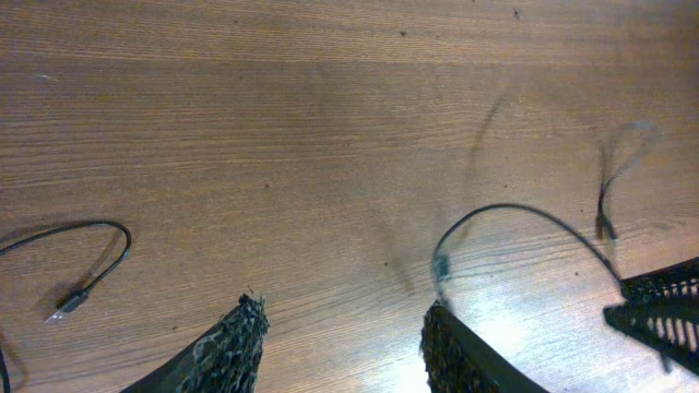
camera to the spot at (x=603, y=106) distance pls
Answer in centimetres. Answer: Roughly 54.3 centimetres
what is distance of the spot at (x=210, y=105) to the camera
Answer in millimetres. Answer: Roughly 338 millimetres
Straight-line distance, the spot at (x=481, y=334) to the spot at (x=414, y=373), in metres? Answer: Roughly 0.100 metres
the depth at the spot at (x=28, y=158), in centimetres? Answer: Roughly 28.5 centimetres
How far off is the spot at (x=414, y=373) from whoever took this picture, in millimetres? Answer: Roughly 397 millimetres
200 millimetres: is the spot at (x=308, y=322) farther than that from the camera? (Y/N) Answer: Y
